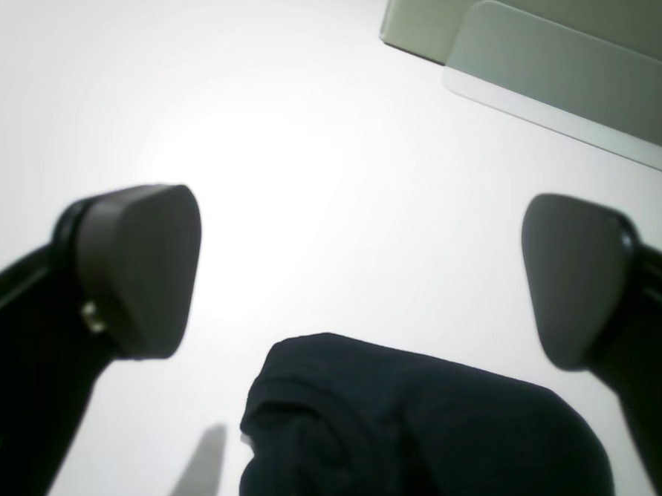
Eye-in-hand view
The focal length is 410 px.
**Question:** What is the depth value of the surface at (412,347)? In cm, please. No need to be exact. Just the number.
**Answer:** 31

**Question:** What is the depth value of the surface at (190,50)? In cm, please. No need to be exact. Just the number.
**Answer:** 45

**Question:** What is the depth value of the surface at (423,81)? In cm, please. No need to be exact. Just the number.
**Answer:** 50

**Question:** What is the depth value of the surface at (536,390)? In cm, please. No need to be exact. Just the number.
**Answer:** 29

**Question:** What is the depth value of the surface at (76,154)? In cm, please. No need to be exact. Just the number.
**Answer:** 36

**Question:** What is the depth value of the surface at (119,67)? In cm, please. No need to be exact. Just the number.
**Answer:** 42

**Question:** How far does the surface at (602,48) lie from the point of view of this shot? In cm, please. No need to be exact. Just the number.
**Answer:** 47

